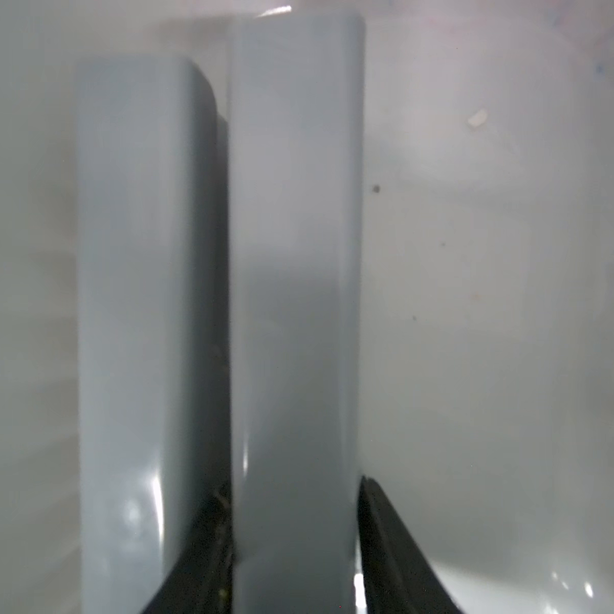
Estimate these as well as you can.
Is the grey bar seen at (151,387) positioned less than 2.7 centimetres from the arm's fingertips?
Answer:
No.
